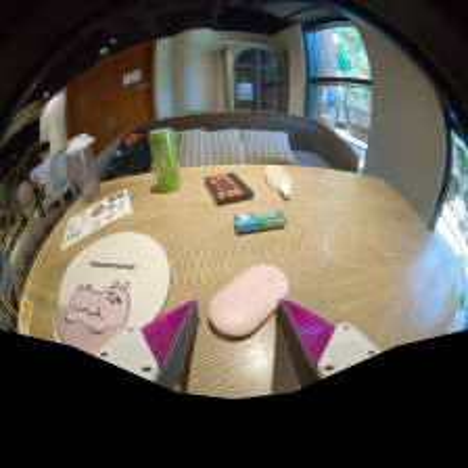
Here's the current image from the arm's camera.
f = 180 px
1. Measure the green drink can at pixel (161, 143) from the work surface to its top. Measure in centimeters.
I'd say 14 centimetres.
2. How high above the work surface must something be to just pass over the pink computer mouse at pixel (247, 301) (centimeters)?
Its top is 3 centimetres up.
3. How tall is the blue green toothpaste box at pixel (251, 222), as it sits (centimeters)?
I'd say 2 centimetres.
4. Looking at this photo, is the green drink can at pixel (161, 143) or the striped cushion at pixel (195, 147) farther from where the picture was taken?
It would be the striped cushion.
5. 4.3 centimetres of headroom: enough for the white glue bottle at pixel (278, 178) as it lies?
yep
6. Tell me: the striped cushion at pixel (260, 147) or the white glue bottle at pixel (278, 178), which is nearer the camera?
the white glue bottle
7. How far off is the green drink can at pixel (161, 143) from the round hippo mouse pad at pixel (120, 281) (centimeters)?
About 28 centimetres apart.
